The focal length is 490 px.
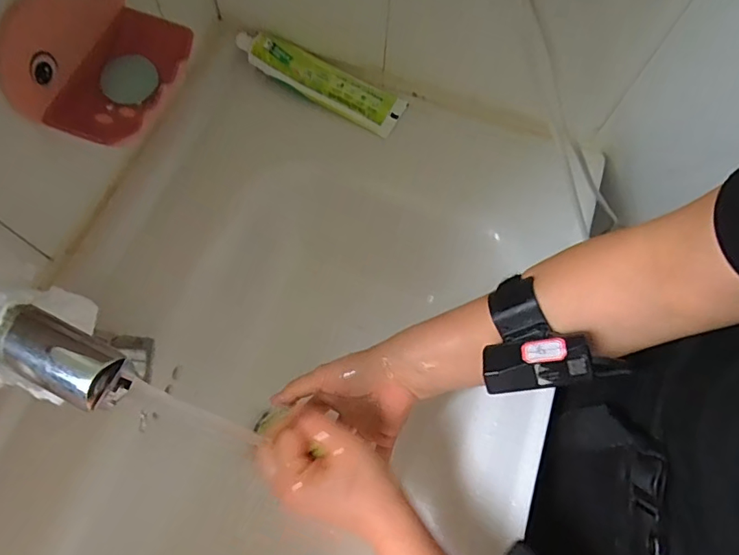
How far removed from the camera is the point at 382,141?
1.829ft

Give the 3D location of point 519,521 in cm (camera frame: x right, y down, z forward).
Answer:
(12.1, 19.7, 39.6)

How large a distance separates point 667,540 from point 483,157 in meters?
0.395

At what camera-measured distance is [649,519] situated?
0.328 meters

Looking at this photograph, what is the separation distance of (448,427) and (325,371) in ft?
0.457

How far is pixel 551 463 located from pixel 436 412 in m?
0.114

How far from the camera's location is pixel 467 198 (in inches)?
22.17

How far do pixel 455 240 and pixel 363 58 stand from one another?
0.269 m

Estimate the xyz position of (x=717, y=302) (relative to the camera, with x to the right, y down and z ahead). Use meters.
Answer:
(0.213, 0.015, 0.300)

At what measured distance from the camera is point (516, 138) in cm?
55.6

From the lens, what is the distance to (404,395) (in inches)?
16.27

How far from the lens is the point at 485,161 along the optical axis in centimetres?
55.7

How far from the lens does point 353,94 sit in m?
0.565

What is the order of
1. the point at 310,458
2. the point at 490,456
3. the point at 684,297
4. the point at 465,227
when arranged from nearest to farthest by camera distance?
the point at 684,297 < the point at 310,458 < the point at 490,456 < the point at 465,227

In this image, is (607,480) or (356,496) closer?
(356,496)

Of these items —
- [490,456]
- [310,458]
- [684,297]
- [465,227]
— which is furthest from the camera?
[465,227]

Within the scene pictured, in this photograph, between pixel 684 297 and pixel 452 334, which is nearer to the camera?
pixel 684 297

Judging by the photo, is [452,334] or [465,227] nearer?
[452,334]

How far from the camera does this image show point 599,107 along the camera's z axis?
51.7 centimetres

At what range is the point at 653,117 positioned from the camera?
1.734ft

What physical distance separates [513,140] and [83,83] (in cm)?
42.6

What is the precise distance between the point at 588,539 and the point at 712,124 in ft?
1.473

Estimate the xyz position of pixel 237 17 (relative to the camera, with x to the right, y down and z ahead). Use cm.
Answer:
(-15.6, -30.8, 58.1)
